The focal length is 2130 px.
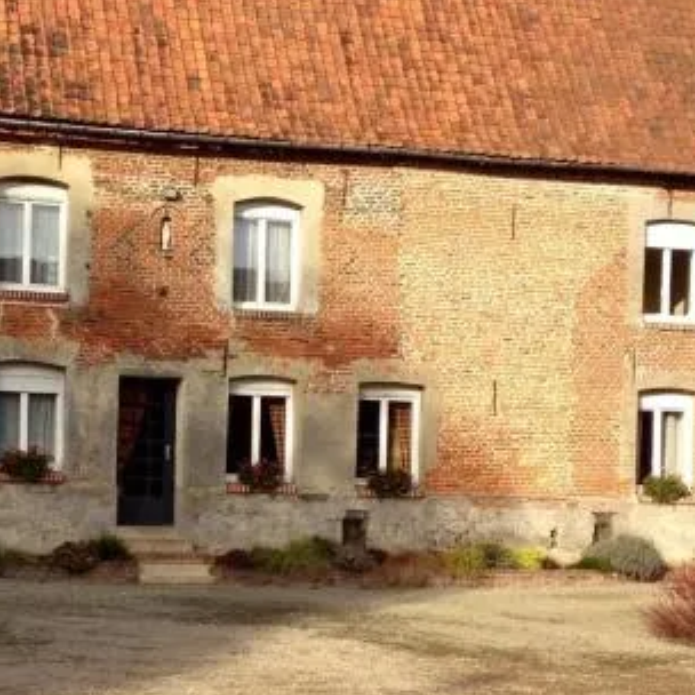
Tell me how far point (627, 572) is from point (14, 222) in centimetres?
908

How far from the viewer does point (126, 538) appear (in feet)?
88.0

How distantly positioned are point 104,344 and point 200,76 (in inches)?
151

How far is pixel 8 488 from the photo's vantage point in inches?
1039

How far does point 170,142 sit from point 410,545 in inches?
242

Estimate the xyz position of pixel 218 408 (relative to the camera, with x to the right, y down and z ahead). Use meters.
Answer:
(-1.66, 0.78, 27.39)

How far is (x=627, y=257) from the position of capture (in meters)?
29.1

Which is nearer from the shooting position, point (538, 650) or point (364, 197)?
point (538, 650)

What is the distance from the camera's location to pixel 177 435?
27359 mm

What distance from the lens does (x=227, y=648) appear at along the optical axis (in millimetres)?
17787

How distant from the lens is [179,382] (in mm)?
27367

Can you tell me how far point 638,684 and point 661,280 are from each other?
14177 mm

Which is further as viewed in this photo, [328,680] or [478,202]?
[478,202]

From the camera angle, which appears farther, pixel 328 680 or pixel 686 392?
pixel 686 392

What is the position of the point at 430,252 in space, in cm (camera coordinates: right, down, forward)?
(111, -126, 2827)

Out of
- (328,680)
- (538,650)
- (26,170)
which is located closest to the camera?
(328,680)

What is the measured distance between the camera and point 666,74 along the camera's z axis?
30.5m

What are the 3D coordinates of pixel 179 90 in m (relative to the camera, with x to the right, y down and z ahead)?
(-2.19, -3.35, 27.66)

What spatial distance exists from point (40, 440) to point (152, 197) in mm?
3398

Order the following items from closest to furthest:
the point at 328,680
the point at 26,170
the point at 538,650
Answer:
the point at 328,680 → the point at 538,650 → the point at 26,170

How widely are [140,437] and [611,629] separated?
8519 mm

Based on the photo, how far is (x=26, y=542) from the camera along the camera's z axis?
26.5 meters

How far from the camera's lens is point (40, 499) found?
2658 cm
